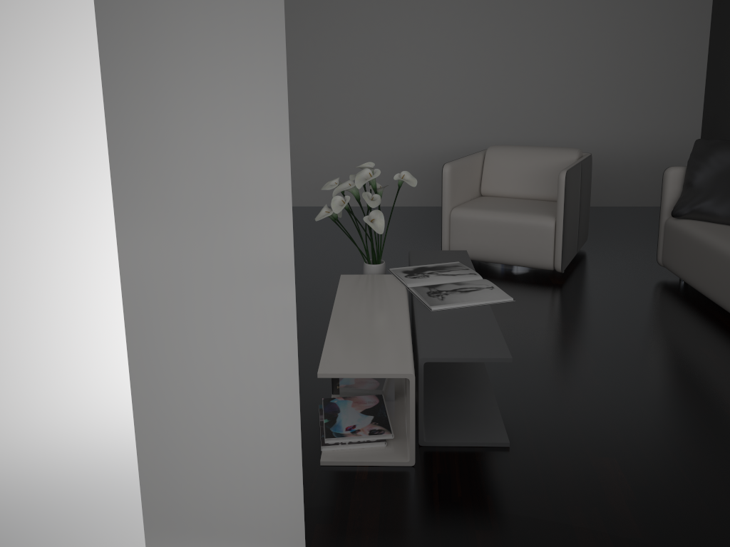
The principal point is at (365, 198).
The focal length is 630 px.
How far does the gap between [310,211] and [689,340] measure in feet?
11.6

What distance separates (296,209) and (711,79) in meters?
6.03

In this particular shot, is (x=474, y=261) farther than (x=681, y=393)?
Yes

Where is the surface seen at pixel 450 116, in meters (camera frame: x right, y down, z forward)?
(0.78, -0.74, 5.68)

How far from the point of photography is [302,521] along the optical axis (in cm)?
21

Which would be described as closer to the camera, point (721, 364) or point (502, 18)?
point (721, 364)

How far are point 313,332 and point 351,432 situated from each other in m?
0.97

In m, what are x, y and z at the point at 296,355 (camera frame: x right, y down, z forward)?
(-0.02, 0.05, 0.19)

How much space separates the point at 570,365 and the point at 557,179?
1785 millimetres

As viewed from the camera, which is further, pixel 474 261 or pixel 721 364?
pixel 474 261

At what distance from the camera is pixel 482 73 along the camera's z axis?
18.3 feet

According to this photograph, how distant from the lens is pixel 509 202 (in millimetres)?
4112

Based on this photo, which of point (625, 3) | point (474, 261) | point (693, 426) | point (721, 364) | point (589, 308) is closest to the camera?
point (693, 426)

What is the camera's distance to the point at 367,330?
7.33ft

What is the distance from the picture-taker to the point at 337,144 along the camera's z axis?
5.80m

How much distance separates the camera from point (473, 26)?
551cm

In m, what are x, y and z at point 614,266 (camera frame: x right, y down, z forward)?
(1.58, 0.43, 3.97)

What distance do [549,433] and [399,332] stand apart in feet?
1.99

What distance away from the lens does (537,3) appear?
214 inches

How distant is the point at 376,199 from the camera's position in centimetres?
284

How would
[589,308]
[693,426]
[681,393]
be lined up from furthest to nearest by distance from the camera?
[589,308] → [681,393] → [693,426]

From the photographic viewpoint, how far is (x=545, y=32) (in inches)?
216

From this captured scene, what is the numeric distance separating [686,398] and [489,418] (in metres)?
0.78
